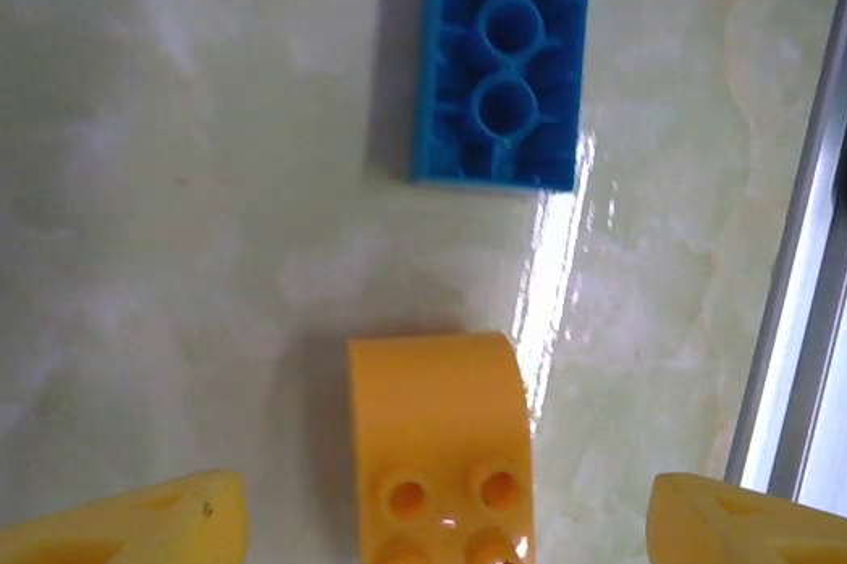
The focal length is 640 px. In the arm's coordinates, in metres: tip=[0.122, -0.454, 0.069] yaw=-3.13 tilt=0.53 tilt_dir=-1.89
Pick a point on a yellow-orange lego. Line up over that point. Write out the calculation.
Yellow-orange lego: at (440, 435)
Where the gripper would land: (430, 432)
Gap right in the picture ≈ 0.001 m
Gap up in the picture ≈ -0.001 m
Picture right, in the arm's axes = (cos(yaw), sin(yaw)) = (cos(-3.13), sin(-3.13)) = (-1.000, -0.012)
Picture up, in the arm's axes = (-sin(yaw), cos(yaw)) = (0.012, -1.000)
Move = gap right · picture right + gap up · picture up = 0.001 · (-1.000, -0.012) + (-0.001) · (0.012, -1.000) = (-0.001, 0.001) m
Target = tip + move = (0.122, -0.454) + (-0.001, 0.001) = (0.121, -0.453) m
Distance to move = √((-0.001)² + 0.001²) = 0.001 m
Already lined up (within 0.02 m)? 0.001 < 0.02, so yes
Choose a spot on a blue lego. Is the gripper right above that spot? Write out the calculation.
Blue lego: at (505, 31)
Where the gripper would land: (430, 432)
Gap right in the picture ≈ 0.017 m
Gap up in the picture ≈ 0.078 m
Picture right, in the arm's axes = (cos(yaw), sin(yaw)) = (cos(-3.13), sin(-3.13)) = (-1.000, -0.012)
Picture up, in the arm's axes = (-sin(yaw), cos(yaw)) = (0.012, -1.000)
Move = gap right · picture right + gap up · picture up = 0.017 · (-1.000, -0.012) + 0.078 · (0.012, -1.000) = (-0.016, -0.078) m
Target = tip + move = (0.122, -0.454) + (-0.016, -0.078) = (0.106, -0.532) m
Distance to move = √((-0.016)² + (-0.078)²) = 0.080 m
Lined up (within 0.02 m)? 0.080 ≥ 0.02, so no
